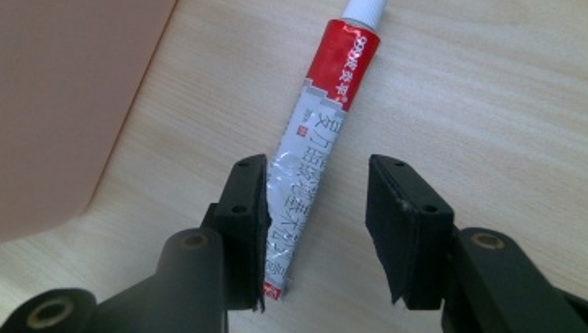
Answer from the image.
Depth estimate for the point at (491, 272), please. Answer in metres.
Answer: 0.061 m
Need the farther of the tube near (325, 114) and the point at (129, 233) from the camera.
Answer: the point at (129, 233)
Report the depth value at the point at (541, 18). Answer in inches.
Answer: 5.3 in
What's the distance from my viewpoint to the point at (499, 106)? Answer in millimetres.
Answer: 138 mm
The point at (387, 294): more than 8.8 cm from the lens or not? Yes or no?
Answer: yes
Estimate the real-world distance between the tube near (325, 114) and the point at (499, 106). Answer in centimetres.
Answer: 6.9 cm
